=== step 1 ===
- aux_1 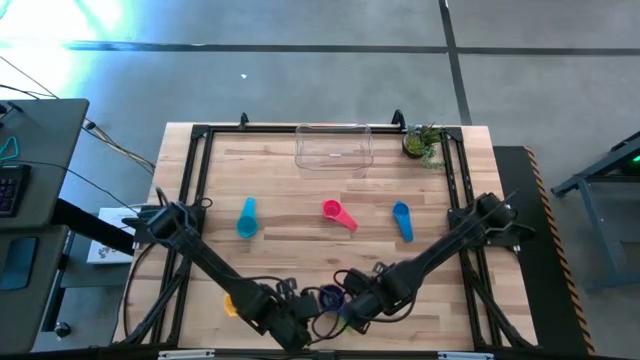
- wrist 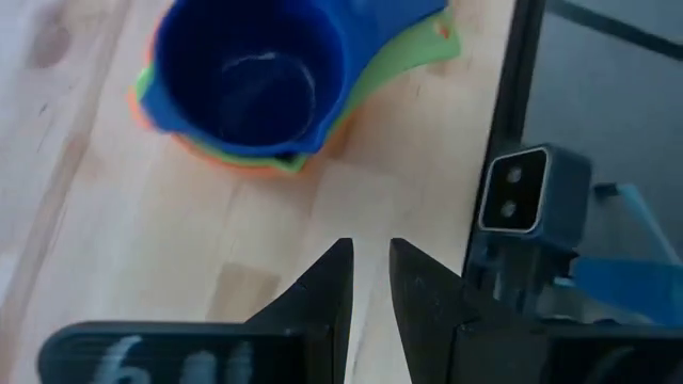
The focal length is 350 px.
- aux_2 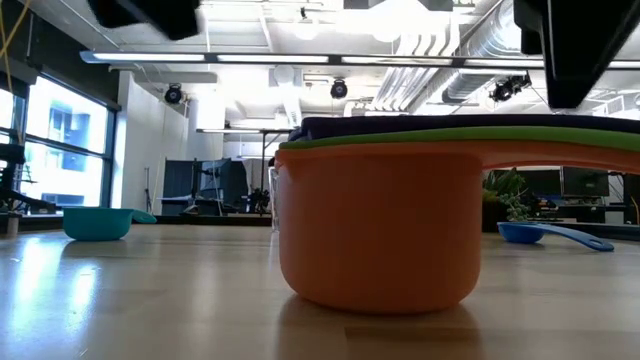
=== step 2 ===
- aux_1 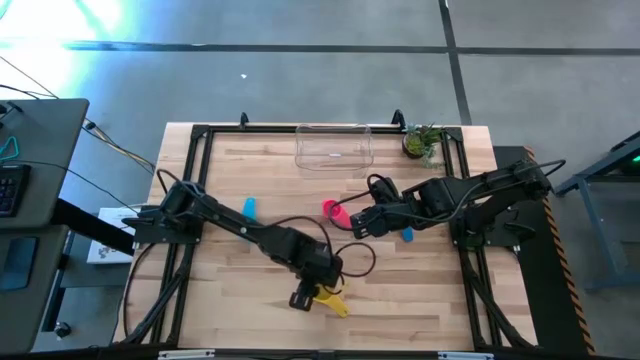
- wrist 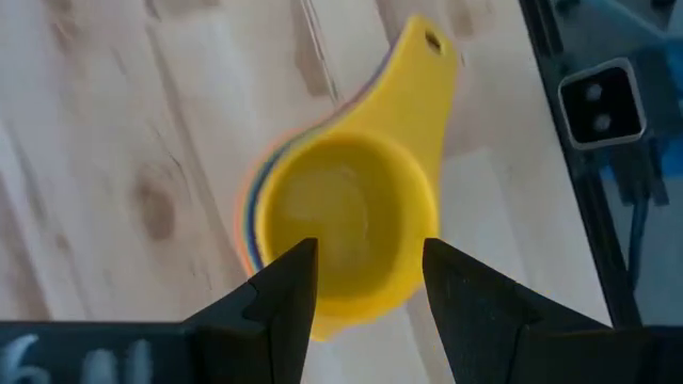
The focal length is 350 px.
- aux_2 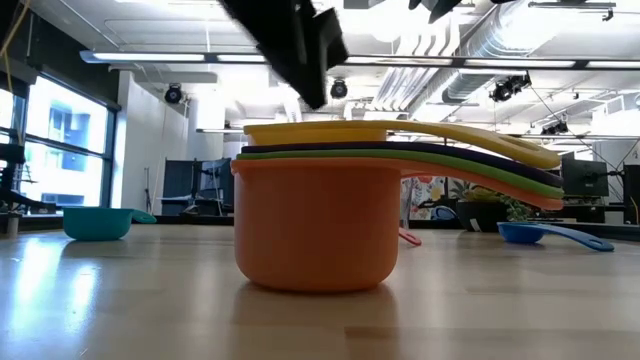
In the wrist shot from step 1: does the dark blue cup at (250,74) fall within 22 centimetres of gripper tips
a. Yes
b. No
a. Yes
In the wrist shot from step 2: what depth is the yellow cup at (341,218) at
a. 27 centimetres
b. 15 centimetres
b. 15 centimetres
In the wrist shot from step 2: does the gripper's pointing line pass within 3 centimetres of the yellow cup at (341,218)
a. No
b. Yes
b. Yes
